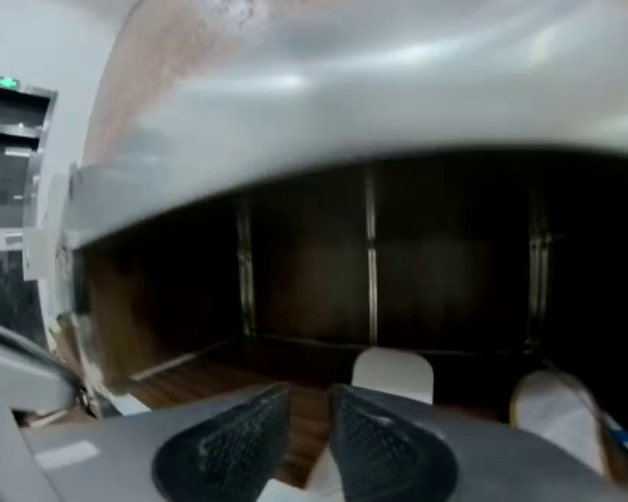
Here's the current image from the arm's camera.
Prompt: Please verify whether the lens is less than 5 cm from the surface at [294, 86]. Return a boolean.
Response: False

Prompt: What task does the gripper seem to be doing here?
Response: Possibly reaching for a pale object

Prompt: What is the distance between the camera and the surface at [152, 348], in centimeters? Tell me briefly.
Response: The scene depth at the surface at [152, 348] is 35.6 cm.

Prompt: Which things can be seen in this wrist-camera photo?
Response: Two dark gripper fingers, pale rounded objects, a dark recess with metallic vertical strips, a brown wood-like surface, and a green lit sign at the upper left.

Prompt: Which is nearest the camera out of the point near [394, 375] and the surface at [318, 164]? Answer in a sentence.
Response: In the depth comparison of the point near [394, 375] and the surface at [318, 164], the closer one is the surface at [318, 164].

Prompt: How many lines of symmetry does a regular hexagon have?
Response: A regular hexagon has six lines of symmetry.

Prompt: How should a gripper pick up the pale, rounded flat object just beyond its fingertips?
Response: Line up the two fingers on either side of its edge, close gently, and lift it slowly clear of the surroundings.

Prompt: Going by depth from the camera, is the surface at [383, 254] the nearer one relative to the surface at [150, 192]? Return a boolean.
Response: False

